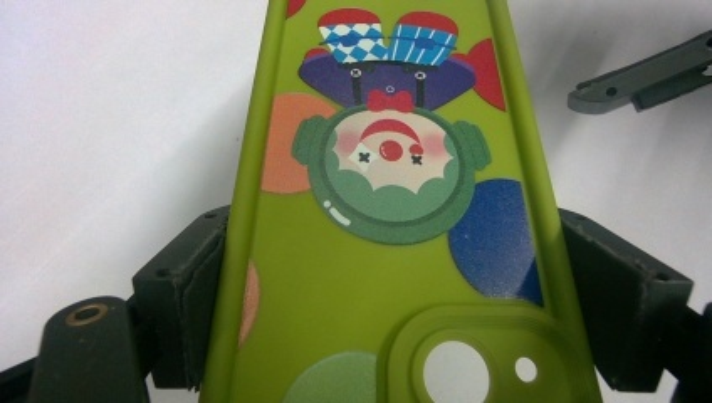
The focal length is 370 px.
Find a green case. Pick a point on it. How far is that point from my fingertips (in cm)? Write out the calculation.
Where the fingertips would meet: at (389, 222), depth ≈ 11.2 cm
Green case: at (397, 294), depth ≈ 6.9 cm
Forward = object depth - fingertip depth = 6.9 - 11.2 = -4.3 cm
Right of the fingertips ≈ -0.3 cm
Down from the fingertips ≈ 1.1 cm
Distance = √(forward² + right² + down²) = √((-4.3)² + (-0.3)² + 1.1²) = 4.4 cm
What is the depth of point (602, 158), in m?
0.189
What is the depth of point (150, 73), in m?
0.189
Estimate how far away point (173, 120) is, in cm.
18.0
